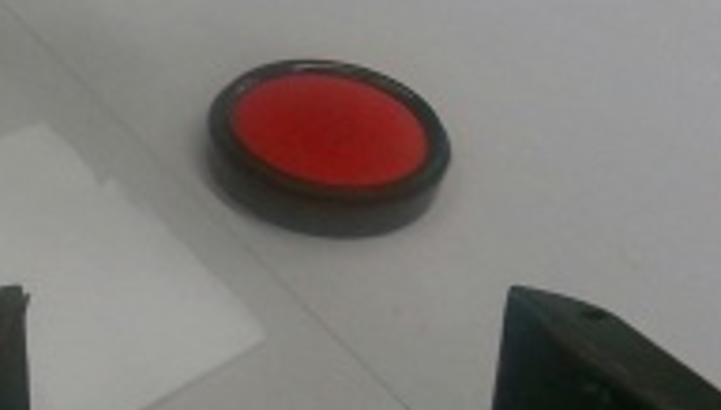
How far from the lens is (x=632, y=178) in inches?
10.60

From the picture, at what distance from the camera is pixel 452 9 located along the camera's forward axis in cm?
33.5

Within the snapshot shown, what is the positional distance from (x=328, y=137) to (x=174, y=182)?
0.147 ft

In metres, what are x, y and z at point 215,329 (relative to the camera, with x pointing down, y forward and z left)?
(0.029, 0.188, 0.034)

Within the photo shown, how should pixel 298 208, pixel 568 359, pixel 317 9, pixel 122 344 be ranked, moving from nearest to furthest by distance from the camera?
pixel 568 359, pixel 122 344, pixel 298 208, pixel 317 9

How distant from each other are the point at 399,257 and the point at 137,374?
0.079 m

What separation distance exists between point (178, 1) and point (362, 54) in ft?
0.232

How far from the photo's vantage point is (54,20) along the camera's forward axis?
278 millimetres

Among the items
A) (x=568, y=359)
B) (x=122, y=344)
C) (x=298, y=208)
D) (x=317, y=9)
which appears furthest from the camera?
(x=317, y=9)

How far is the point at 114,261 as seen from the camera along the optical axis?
198 mm

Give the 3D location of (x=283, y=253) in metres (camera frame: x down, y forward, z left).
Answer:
(0.013, 0.212, 0.020)

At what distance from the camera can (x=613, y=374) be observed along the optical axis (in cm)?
7.9

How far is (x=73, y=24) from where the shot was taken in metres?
0.279

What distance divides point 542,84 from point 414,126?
7.5 centimetres

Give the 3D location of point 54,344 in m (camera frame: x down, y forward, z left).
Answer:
(0.031, 0.174, 0.069)

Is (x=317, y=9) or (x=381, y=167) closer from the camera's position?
(x=381, y=167)

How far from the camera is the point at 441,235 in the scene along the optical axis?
231 millimetres

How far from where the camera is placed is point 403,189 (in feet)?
0.730

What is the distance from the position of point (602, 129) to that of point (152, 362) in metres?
0.175

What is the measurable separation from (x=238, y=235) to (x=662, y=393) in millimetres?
151

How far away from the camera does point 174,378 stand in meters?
0.175

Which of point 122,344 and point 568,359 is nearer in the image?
point 568,359
